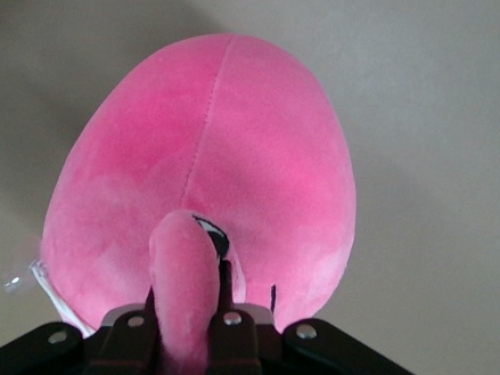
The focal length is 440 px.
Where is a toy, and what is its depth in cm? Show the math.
Position in the image: (212, 156)
Opposite edges: (89, 121), (327, 298)
Apparent size = √((327 − 89)² + (298 − 121)²) = 297 px
True size ≈ 13.3 cm
Distance from the camera = focal length × true size / apparent size = 440 × 13.3 / 297 = 19.7 cm
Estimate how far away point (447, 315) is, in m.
0.48
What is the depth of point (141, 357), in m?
0.10
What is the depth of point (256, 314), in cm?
12.7
